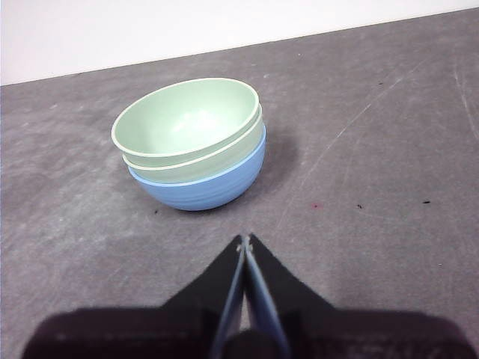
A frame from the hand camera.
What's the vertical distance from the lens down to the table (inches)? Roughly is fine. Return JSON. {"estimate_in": 8}
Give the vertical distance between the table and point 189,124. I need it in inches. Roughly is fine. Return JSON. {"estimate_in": 2}
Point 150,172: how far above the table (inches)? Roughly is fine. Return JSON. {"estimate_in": 3}
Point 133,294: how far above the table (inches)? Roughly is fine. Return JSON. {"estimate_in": 0}
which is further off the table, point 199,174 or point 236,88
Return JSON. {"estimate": "point 236,88"}
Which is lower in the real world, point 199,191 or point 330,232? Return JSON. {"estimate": "point 330,232"}
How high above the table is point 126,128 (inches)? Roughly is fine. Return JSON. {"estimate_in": 3}
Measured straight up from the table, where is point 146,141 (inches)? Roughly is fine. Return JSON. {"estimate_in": 2}
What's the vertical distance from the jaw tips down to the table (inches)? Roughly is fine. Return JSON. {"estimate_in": 5}
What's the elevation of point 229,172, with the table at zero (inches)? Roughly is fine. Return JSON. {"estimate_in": 2}
